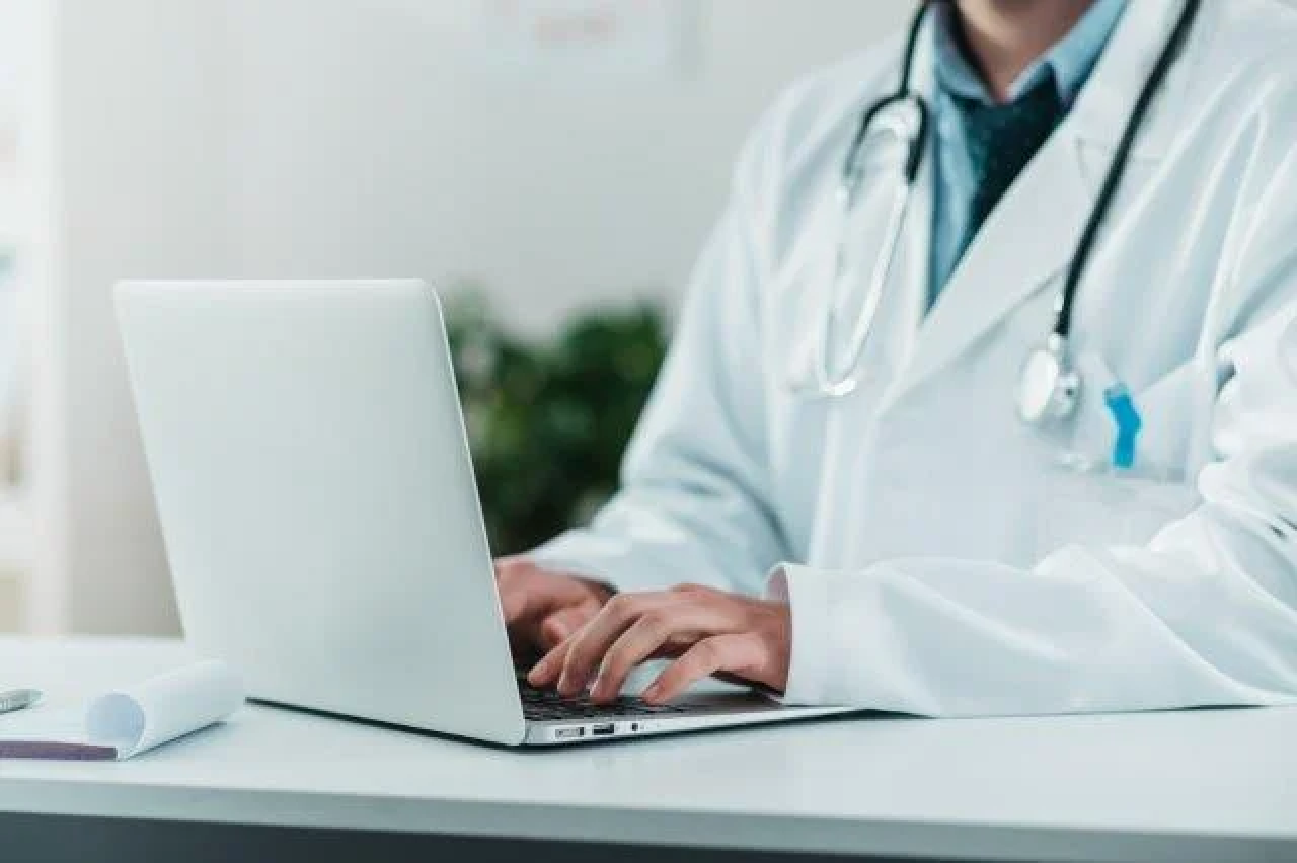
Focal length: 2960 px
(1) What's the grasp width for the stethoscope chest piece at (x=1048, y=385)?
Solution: 0.04 m.
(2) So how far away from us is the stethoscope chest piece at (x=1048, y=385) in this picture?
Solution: 2.12 m.
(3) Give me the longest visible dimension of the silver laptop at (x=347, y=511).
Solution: 0.36 m.
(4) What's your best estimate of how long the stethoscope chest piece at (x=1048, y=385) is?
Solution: 0.07 m.
